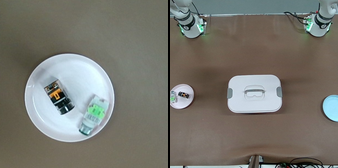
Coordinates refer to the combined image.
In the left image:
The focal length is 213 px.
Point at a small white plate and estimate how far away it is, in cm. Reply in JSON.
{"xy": [40, 123], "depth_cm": 46.1}
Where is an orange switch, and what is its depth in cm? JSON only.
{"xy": [58, 96], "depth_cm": 41.8}
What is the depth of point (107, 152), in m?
0.479
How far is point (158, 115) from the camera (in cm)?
44.9
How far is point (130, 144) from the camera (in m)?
0.470
